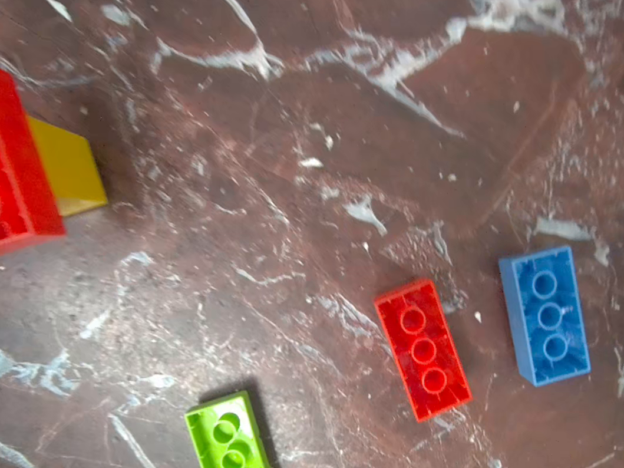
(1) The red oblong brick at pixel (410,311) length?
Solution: roughly 2.6 in
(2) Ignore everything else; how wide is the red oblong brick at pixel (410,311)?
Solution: roughly 1.3 in
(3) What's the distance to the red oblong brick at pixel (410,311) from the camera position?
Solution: roughly 8.3 in
